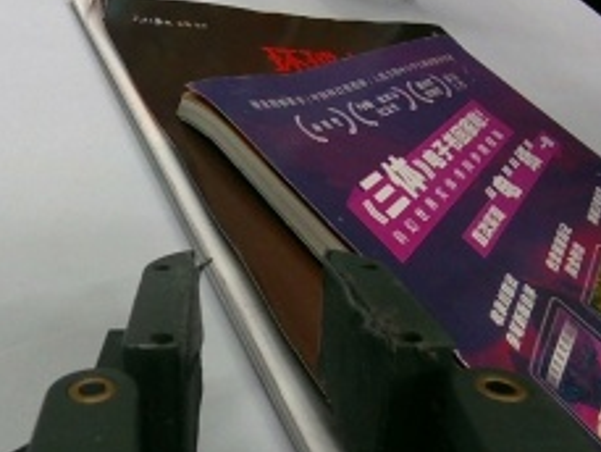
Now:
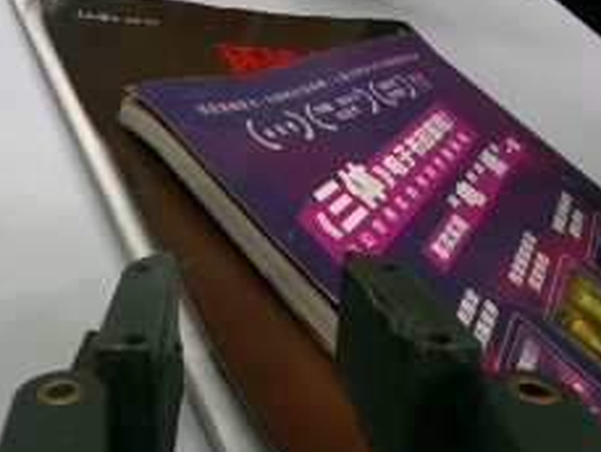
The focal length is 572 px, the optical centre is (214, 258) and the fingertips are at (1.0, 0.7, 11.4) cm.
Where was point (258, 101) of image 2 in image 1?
[304, 98]
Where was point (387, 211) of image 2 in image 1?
[428, 201]
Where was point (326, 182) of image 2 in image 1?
[371, 173]
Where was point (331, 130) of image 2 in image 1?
[373, 125]
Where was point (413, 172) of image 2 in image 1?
[451, 165]
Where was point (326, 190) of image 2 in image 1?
[371, 180]
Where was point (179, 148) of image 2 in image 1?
[237, 139]
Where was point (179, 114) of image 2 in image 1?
[235, 108]
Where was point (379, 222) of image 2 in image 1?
[421, 210]
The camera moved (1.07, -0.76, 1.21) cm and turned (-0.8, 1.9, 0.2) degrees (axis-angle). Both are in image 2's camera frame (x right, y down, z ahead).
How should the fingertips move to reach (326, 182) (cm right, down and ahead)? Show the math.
In image 1: (371, 173)
Lens distortion: small
With the camera's turn undone = (371, 173) rotated by (0.8, -1.9, -0.2) degrees = (351, 165)
Disparity in x = 351 - 326 = 25 px
Pixels from centre = 351 - 214 = 137 px
Depth = (focal length · move right - pixels from centre · move ahead) / disparity = (572 · 1.07 - 137 · 1.21) / 25 = (612.04 - 165.77) / 25 = 446.27 / 25 = 17.9 cm
Right of the camera = (x - centre x) · depth / focal length = (326 - 214) · 17.9 / 572 = 3.5 cm
Down from the camera = (y - centre y) · depth / focal length = (182 - 258) · 17.9 / 572 = -2.4 cm
From the fingertips = (right, down, depth) - fingertips = (3.5, -2.4, 17.9) - (1.0, 0.7, 11.4) = (2.5, -3.1, 6.5) cm
Is that point where the fingertips would close? no
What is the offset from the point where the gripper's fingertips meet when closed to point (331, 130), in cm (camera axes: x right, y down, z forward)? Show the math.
In image 1: (373, 125)
Lens distortion: small
With the camera's turn undone = (373, 125) rotated by (0.8, -1.9, -0.2) degrees = (353, 117)
Disparity in x = 353 - 331 = 22 px
Pixels from centre = 353 - 214 = 139 px
Depth = (focal length · move right - pixels from centre · move ahead) / disparity = (572 · 1.07 - 139 · 1.21) / 22 = (612.04 - 168.19) / 22 = 443.85 / 22 = 20.2 cm
Right of the camera = (x - centre x) · depth / focal length = (331 - 214) · 20.2 / 572 = 4.1 cm
Down from the camera = (y - centre y) · depth / focal length = (130 - 258) · 20.2 / 572 = -4.5 cm
From the fingertips = (right, down, depth) - fingertips = (4.1, -4.5, 20.2) - (1.0, 0.7, 11.4) = (3.1, -5.2, 8.8) cm
Is that point where the fingertips would close? no
